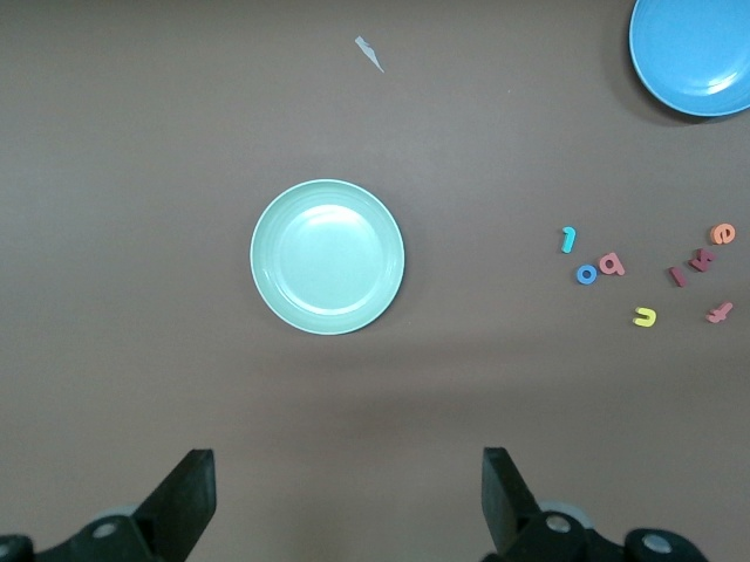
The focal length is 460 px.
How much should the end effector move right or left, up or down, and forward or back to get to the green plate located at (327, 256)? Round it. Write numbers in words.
Two inches to the left / two inches up / seventeen inches forward

